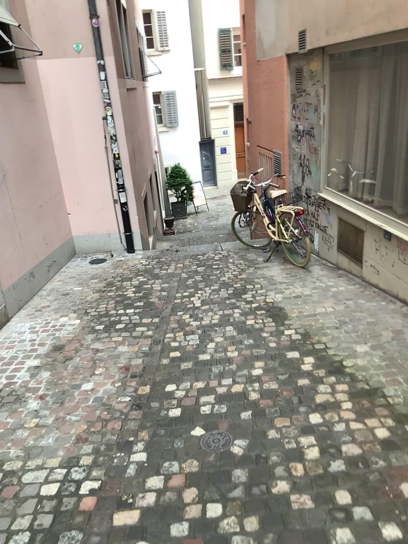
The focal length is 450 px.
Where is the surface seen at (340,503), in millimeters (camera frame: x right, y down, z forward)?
(604, 1047, 1989)

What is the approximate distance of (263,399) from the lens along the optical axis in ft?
9.39

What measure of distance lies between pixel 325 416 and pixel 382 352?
3.01ft

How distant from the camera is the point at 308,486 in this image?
210 cm

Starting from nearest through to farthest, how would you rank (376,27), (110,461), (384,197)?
1. (110,461)
2. (376,27)
3. (384,197)

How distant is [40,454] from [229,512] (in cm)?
117

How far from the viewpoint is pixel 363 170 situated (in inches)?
191

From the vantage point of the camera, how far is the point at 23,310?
16.4ft

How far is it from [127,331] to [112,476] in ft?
6.27

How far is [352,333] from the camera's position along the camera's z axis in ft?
11.9

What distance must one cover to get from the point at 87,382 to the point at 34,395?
37 cm

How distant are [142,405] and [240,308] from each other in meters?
1.77

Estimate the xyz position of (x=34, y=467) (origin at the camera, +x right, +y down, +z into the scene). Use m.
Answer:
(-0.92, 1.10, 2.45)

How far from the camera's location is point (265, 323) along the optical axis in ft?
13.3

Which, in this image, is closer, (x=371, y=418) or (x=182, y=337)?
(x=371, y=418)

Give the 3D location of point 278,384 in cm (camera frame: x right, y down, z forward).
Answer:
(50, 79, 302)

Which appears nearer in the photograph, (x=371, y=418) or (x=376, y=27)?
(x=371, y=418)

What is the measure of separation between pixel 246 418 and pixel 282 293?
7.18 ft

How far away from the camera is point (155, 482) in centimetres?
226

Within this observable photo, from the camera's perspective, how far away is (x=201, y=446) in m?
2.49

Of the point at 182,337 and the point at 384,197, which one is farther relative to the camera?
the point at 384,197

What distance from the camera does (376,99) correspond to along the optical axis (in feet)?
14.9

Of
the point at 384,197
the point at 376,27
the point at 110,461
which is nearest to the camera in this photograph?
the point at 110,461
